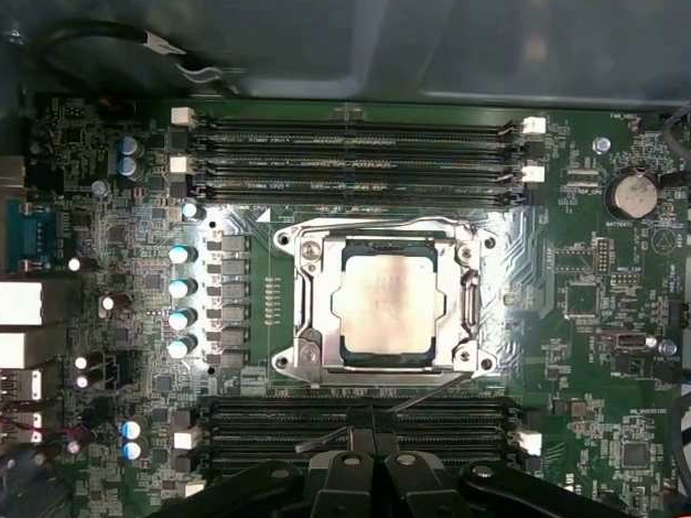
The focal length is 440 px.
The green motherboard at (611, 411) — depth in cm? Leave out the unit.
21
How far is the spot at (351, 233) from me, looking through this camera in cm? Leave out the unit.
20
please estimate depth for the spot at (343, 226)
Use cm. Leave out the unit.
20
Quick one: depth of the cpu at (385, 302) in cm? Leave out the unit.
19
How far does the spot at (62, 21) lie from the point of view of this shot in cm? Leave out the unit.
14
